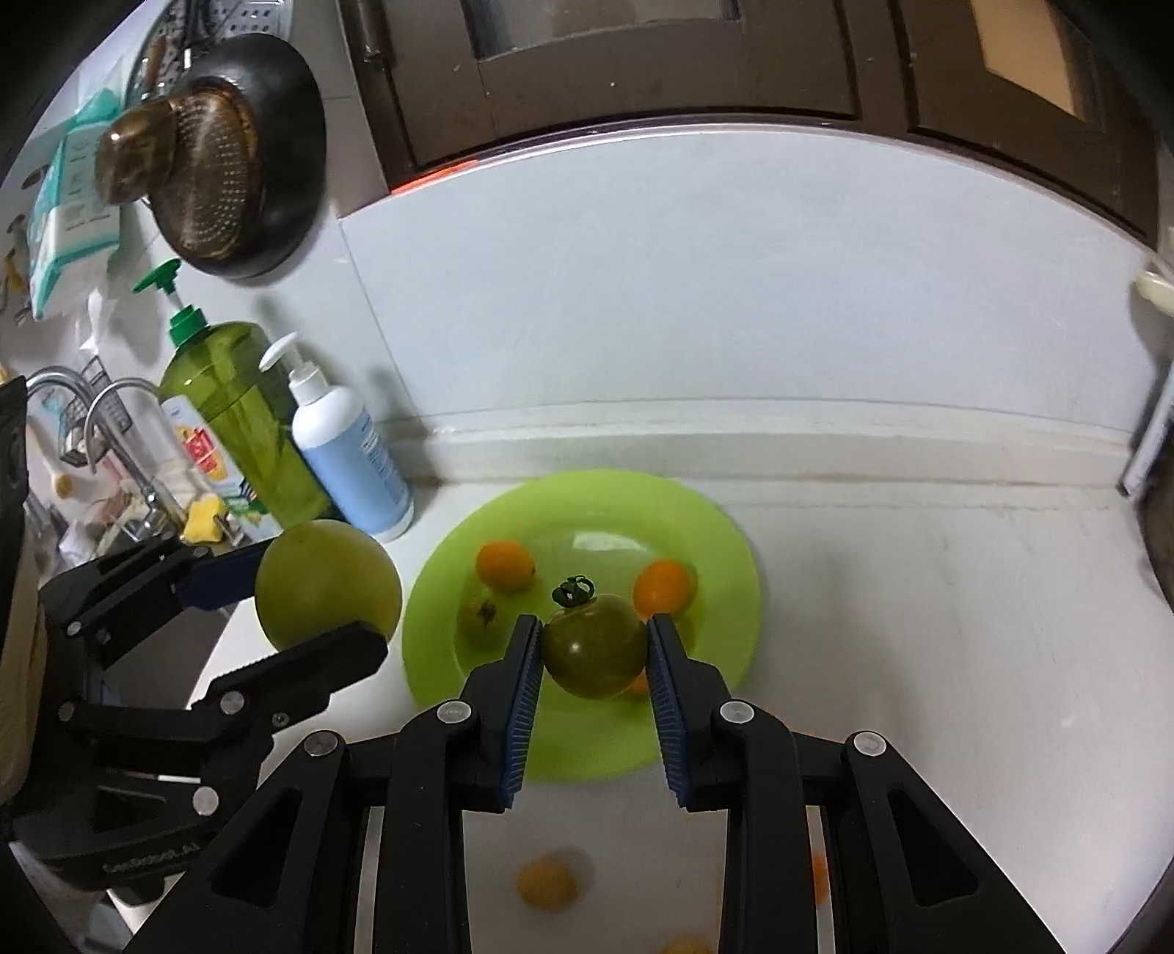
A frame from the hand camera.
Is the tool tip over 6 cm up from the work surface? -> Yep.
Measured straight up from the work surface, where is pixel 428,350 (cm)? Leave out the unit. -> 12.4
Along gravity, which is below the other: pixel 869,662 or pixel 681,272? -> pixel 869,662
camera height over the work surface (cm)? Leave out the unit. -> 24.1
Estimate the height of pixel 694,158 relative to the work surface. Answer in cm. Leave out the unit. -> 23.2
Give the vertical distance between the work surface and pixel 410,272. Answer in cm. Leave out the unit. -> 19.0
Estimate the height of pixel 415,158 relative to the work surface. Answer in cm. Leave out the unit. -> 27.8
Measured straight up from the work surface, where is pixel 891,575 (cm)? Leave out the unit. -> 0.0
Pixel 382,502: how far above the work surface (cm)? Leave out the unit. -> 4.0
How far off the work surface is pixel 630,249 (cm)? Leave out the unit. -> 17.6
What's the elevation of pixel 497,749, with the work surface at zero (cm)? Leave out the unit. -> 16.4
